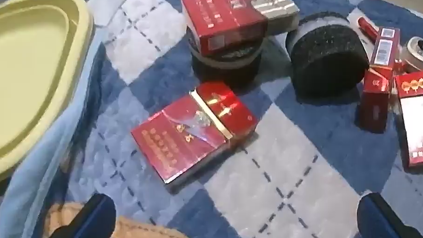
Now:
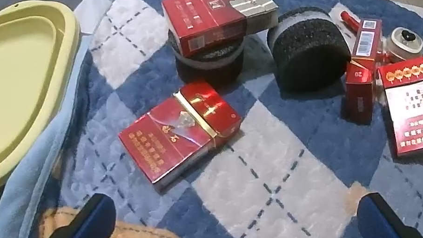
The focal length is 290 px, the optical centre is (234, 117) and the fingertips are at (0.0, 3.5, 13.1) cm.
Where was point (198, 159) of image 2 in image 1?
[211, 159]
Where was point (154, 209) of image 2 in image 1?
[165, 209]
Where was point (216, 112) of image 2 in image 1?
[232, 114]
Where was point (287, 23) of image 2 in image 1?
[307, 27]
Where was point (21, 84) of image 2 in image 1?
[30, 73]
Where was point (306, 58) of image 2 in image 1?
[325, 63]
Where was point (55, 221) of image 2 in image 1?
[61, 215]
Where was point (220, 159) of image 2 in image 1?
[233, 161]
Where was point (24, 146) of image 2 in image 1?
[33, 138]
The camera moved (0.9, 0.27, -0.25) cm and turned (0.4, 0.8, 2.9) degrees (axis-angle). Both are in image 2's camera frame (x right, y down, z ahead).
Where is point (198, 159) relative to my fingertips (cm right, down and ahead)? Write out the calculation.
In image 1: (211, 159)
Lens distortion: too large to triangulate
Depth ≈ 20.7 cm
Right of the camera = (x − centre x) × depth ÷ focal length = (198 − 234) × 20.7 ÷ 290 = -2.6 cm
Down from the camera = (y − centre y) × depth ÷ focal length = (159 − 117) × 20.7 ÷ 290 = 3.0 cm
Offset = (right, down, depth) − fingertips = (-2.6, 3.0, 20.7) − (0.0, 3.5, 13.1) = (-2.6, -0.5, 7.6) cm
If I closed now, would that point be between the fingertips? no
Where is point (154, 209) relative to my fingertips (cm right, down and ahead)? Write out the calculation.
In image 1: (165, 209)
Lens distortion: too large to triangulate
Depth ≈ 19.6 cm
Right of the camera ≈ -5.8 cm
Down from the camera ≈ 6.7 cm
Offset = (right, down, depth) − fingertips = (-5.8, 6.7, 19.6) − (0.0, 3.5, 13.1) = (-5.8, 3.2, 6.5) cm
If I closed now, would that point be between the fingertips? no
